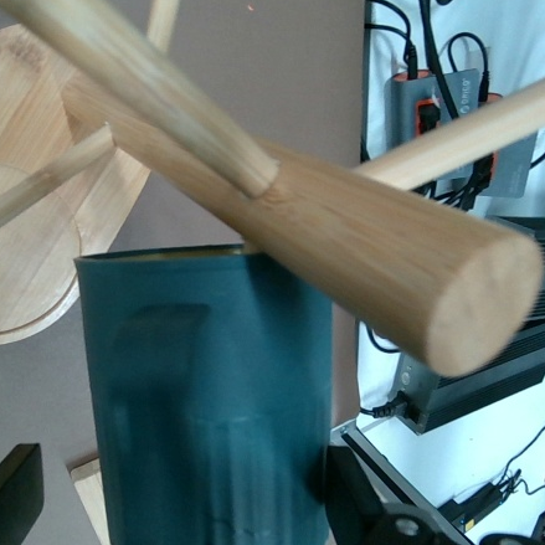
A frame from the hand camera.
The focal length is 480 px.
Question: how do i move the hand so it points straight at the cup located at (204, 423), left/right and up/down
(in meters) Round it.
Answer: 0.01 m to the right / 0.04 m up

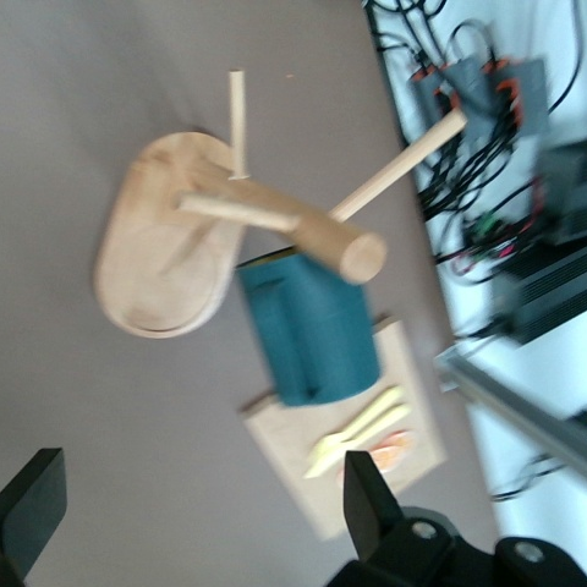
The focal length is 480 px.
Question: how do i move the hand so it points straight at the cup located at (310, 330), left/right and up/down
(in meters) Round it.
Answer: 0.05 m to the right / 0.03 m up

